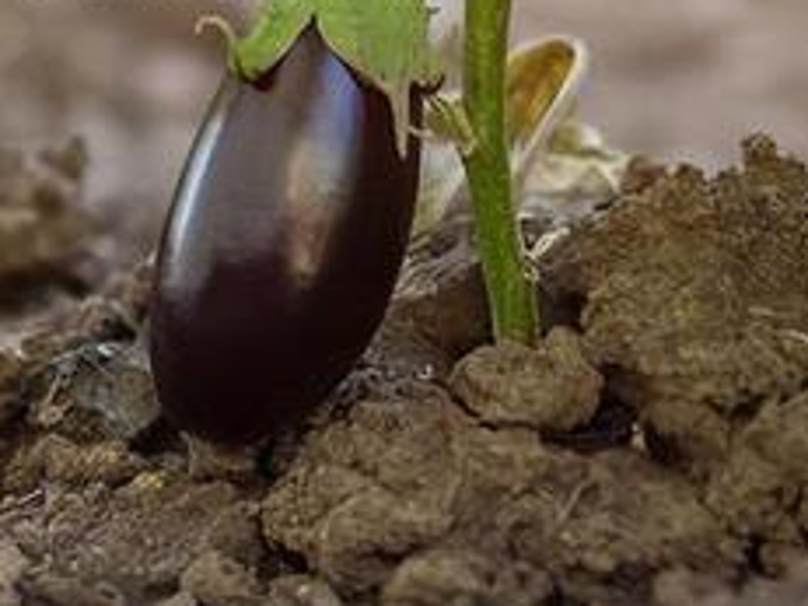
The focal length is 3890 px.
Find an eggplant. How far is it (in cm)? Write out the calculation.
Position in the image: (281, 246)
Endpoints: (211, 439), (341, 61)
Apparent span = √((341 − 211)² + (439 − 61)²) = 400 px
Actual span ≈ 8.6 cm
Depth = focal length × actual span / apparent span = 3890 × 8.6 / 400 = 83.6 cm
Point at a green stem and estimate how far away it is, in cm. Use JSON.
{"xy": [494, 89], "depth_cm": 86.1}
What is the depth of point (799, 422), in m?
0.824
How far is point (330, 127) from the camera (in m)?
0.833
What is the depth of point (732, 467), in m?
0.829
